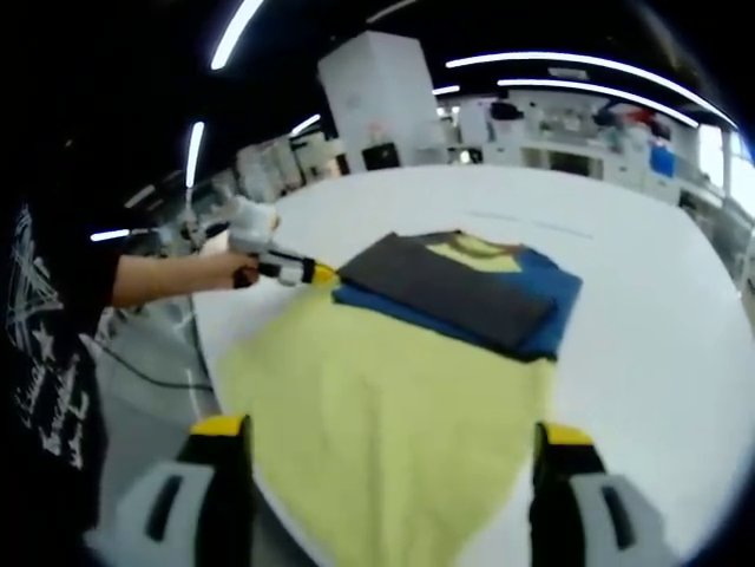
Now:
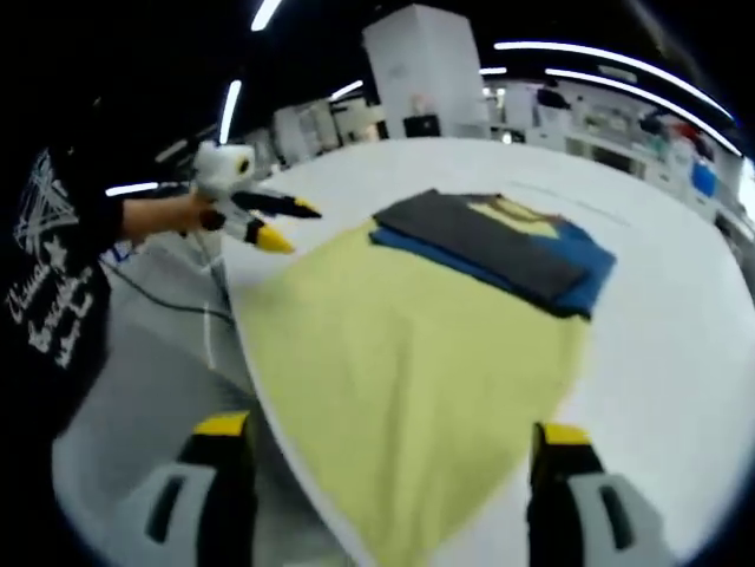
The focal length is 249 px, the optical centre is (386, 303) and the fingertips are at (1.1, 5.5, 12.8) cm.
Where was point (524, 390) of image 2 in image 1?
[493, 446]
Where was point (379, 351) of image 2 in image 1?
[351, 422]
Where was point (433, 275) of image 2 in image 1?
[397, 334]
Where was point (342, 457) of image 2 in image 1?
[329, 515]
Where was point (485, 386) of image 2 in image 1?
[455, 447]
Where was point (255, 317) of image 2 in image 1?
[233, 386]
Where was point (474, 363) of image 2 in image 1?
[442, 424]
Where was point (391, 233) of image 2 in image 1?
[353, 290]
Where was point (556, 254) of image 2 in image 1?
[518, 292]
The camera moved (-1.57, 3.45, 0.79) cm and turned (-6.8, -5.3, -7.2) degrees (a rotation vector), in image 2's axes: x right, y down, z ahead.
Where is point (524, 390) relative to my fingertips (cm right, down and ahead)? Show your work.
Match in image 1: (493, 446)
Lens distortion: too large to triangulate
Depth by eye: about 14.5 cm
Right of the camera: about 9.5 cm
Down from the camera: about 5.9 cm
From the fingertips = (right, down, depth) - fingertips = (9.5, 5.9, 14.5) - (1.1, 5.5, 12.8) = (8.4, 0.4, 1.7) cm
Between the fingers? no
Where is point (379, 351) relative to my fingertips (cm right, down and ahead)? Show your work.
Match in image 1: (351, 422)
Lens distortion: too large to triangulate
Depth by eye: about 20.3 cm
Right of the camera = (x - centre x) * depth / focal length = (379 - 386) * 20.3 / 249 = -0.6 cm
Down from the camera = (y - centre y) * depth / focal length = (351 - 303) * 20.3 / 249 = 3.9 cm
From the fingertips = (right, down, depth) - fingertips = (-0.6, 3.9, 20.3) - (1.1, 5.5, 12.8) = (-1.7, -1.6, 7.5) cm
Between the fingers? no
